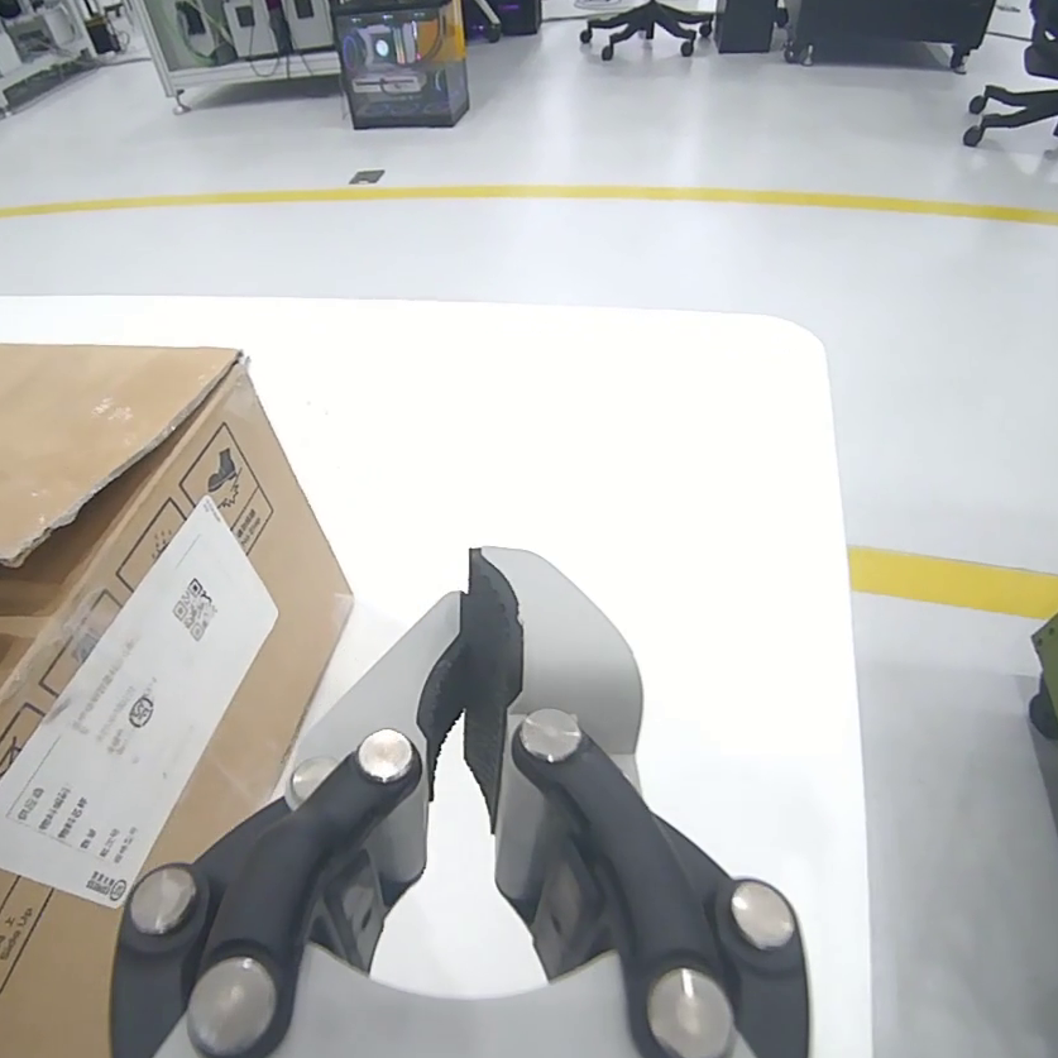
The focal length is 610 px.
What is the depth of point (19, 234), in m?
2.303
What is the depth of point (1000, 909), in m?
0.735
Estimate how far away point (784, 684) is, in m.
0.303
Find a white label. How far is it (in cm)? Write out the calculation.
Position in the image: (73, 815)
Endpoints: (34, 880), (243, 552)
Apparent size = √((243 − 34)² + (880 − 552)²) = 389 px
True size ≈ 13.3 cm
Depth = focal length × true size ÷ apparent size = 610 × 13.3 ÷ 389 = 20.9 cm
